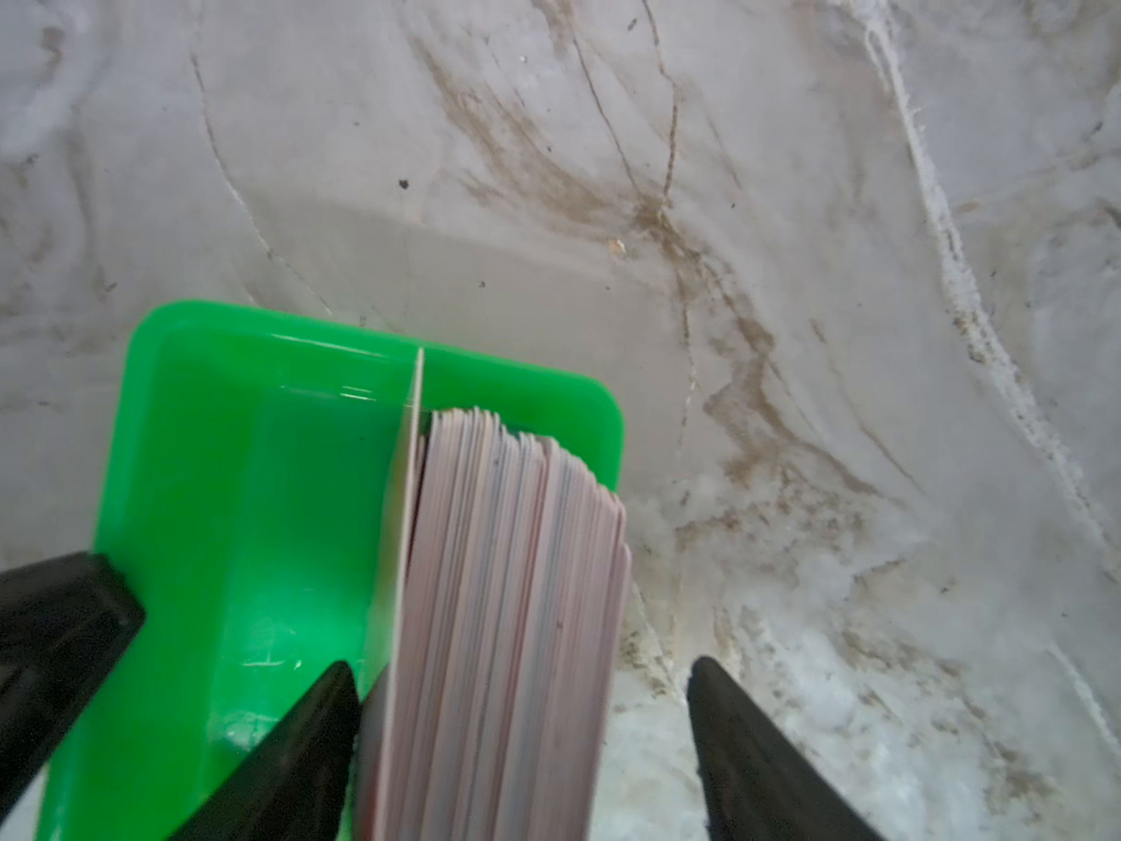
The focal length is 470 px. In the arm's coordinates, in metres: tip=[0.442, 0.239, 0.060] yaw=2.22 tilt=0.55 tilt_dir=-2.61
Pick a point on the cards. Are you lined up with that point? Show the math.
Cards: at (504, 583)
Going straight down, the gripper lands at: (520, 686)
Error right in the picture ≈ -0.003 m
Error up in the picture ≈ 0.024 m
Picture right, in the arm's axes = (cos(yaw), sin(yaw)) = (cos(2.22), sin(2.22)) = (-0.605, 0.797)
Picture up, in the arm's axes = (-sin(yaw), cos(yaw)) = (-0.797, -0.605)
Move = error right · picture right + error up · picture up = -0.003 · (-0.605, 0.797) + 0.024 · (-0.797, -0.605) = (-0.017, -0.017) m
New position = tip + move = (0.442, 0.239) + (-0.017, -0.017) = (0.425, 0.222) m
Length of the move = √((-0.017)² + (-0.017)²) = 0.024 m
Lined up (within 0.02 m)? 0.024 ≥ 0.02, so no
